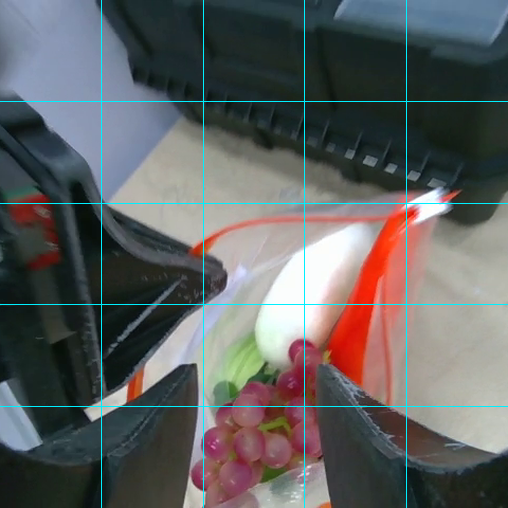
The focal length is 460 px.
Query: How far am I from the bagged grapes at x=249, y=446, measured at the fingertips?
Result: Approximately 123 mm.
